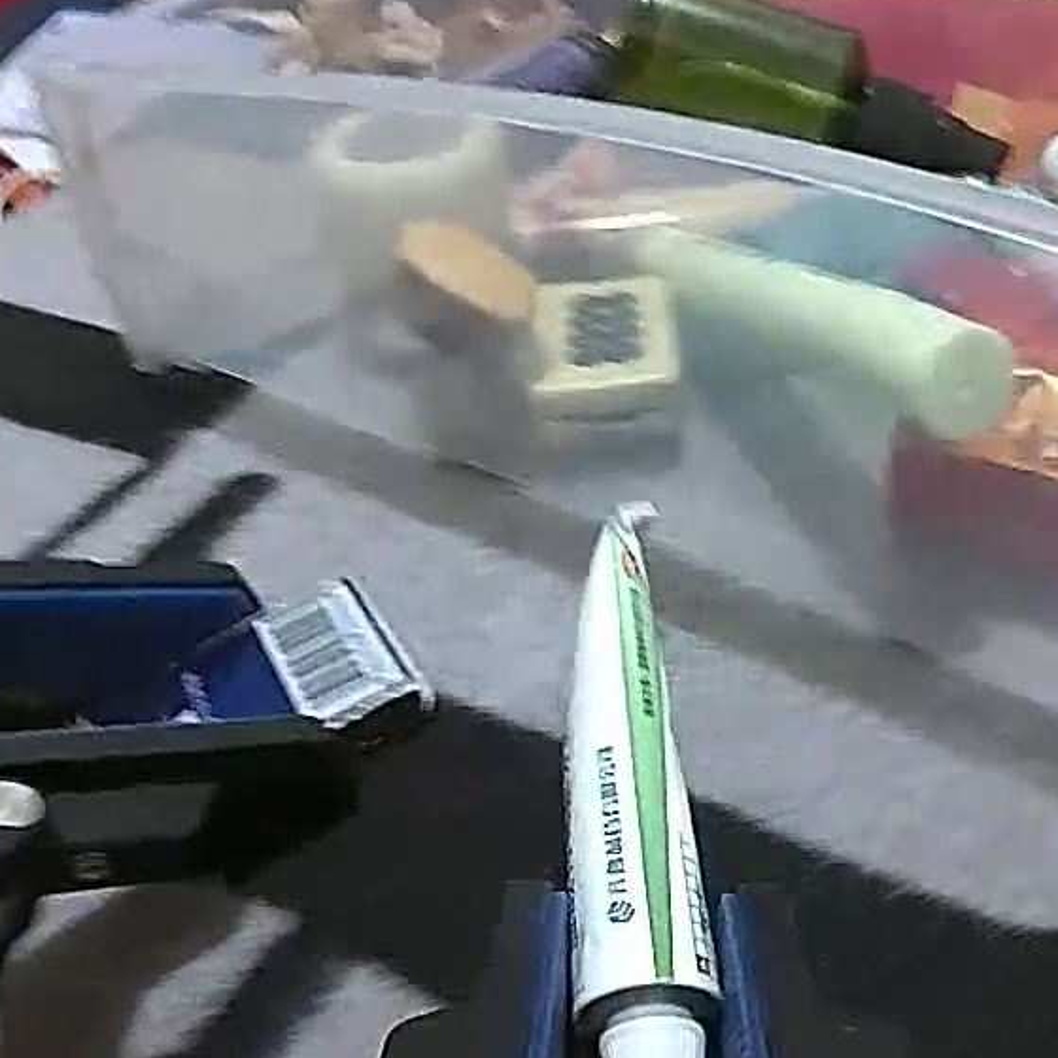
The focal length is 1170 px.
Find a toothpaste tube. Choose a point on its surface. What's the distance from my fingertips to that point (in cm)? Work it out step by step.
Where the fingertips would meet: at (635, 957), depth ≈ 12.9 cm
Toothpaste tube: at (633, 870), depth ≈ 12.4 cm
Forward = object depth - fingertip depth = 12.4 - 12.9 = -0.5 cm
Right of the fingertips ≈ 0.0 cm
Down from the fingertips ≈ -1.1 cm
Straight-line distance = √(forward² + right² + down²) = √((-0.5)² + 0.0² + (-1.1)²) = 1.2 cm
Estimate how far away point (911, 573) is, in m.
0.155
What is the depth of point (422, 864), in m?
0.148
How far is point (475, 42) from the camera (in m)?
0.283
